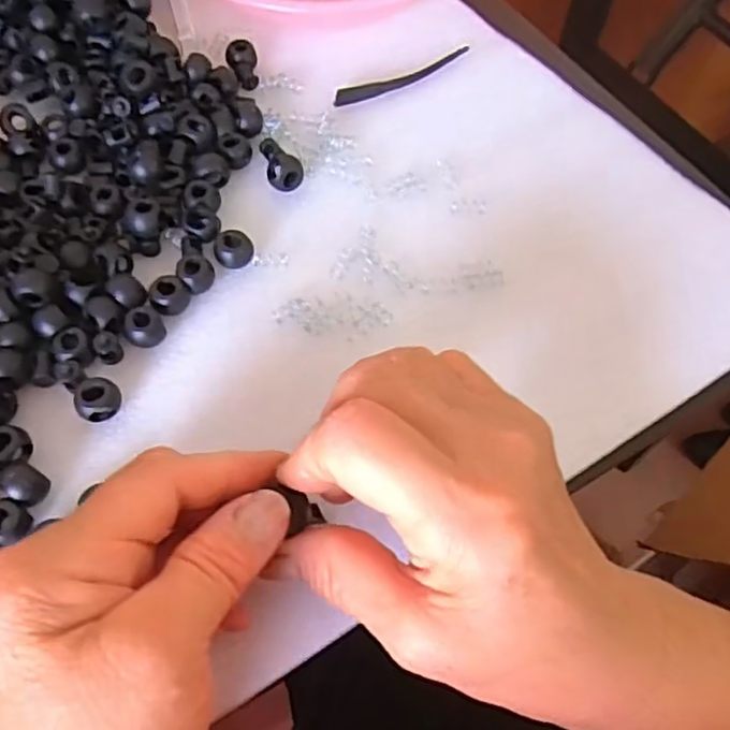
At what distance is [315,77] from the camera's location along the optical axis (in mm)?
387

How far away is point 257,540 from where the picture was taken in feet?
0.703

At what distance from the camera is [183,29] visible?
0.361 meters

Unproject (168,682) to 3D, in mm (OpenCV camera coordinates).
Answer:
(-48, 78, 170)

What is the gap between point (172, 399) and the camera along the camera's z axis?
0.289 meters

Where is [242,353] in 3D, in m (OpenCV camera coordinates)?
(-0.053, -0.005, 0.299)

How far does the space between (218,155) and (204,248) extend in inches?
2.05

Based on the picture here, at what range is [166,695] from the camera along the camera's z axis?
0.556ft

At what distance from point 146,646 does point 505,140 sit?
291 millimetres

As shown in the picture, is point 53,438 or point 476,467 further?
point 53,438

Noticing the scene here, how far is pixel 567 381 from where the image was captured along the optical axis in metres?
0.297

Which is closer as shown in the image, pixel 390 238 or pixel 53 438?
pixel 53 438

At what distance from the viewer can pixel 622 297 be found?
1.012ft

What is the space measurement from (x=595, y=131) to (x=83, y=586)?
315 mm

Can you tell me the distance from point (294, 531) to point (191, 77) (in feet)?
0.827

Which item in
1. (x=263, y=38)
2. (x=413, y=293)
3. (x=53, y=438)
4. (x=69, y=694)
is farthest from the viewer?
(x=263, y=38)

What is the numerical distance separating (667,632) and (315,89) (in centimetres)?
31.3

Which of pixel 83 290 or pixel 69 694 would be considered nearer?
pixel 69 694

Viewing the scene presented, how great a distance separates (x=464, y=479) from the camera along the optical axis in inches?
7.14

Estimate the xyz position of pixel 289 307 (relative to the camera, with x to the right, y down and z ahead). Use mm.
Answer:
(-34, -26, 307)

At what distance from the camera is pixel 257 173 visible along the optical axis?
348 mm

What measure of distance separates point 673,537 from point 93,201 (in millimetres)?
432

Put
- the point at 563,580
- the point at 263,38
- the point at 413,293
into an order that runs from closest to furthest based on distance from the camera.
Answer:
1. the point at 563,580
2. the point at 413,293
3. the point at 263,38
